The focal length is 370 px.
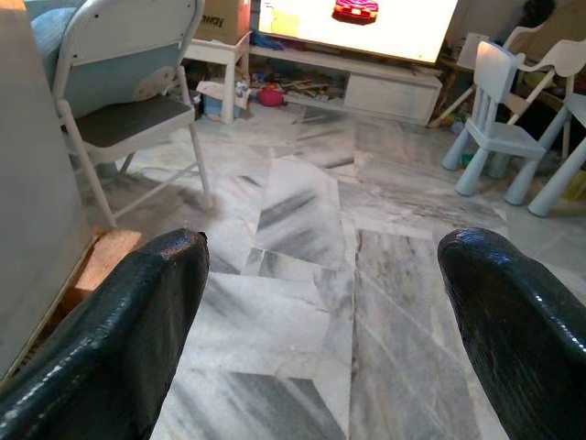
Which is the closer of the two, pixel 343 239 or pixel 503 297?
pixel 503 297

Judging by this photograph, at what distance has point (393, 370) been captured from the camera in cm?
97.0

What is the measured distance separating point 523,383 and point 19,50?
763 mm

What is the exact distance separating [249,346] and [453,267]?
945 millimetres

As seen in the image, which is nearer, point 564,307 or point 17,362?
point 564,307

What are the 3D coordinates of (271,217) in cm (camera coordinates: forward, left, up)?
(140.6, 7.6, -0.8)

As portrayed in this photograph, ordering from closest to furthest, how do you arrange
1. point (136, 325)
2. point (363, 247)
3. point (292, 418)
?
point (136, 325)
point (292, 418)
point (363, 247)

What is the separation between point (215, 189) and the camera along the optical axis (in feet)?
4.91

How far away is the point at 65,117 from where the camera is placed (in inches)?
32.86

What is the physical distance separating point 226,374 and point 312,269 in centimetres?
44.5

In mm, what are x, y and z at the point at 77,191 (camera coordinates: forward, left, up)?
(800, 463, 53)

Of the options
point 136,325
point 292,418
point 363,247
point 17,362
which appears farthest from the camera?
point 363,247

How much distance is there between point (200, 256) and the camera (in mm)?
93

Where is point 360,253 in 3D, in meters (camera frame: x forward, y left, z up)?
(1.319, -0.244, -0.135)

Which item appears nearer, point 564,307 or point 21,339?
point 564,307

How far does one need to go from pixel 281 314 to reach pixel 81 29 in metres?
0.82

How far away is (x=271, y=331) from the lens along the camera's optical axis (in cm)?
100.9

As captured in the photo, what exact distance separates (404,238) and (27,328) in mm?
1192

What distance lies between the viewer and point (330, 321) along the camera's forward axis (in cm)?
106.7

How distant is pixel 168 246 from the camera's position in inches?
3.15

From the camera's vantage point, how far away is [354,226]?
4.736 ft

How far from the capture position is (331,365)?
958 millimetres

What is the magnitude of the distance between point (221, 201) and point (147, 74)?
544 millimetres
